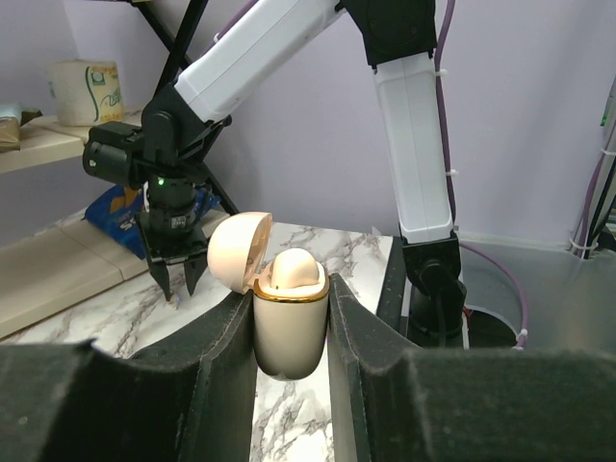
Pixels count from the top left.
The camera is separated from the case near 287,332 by 4 in.
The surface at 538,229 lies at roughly 27 in from the camera.
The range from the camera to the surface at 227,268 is 4 in.
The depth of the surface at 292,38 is 14 in.
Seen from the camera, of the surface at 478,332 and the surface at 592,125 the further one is the surface at 592,125.
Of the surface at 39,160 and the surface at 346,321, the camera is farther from the surface at 39,160.
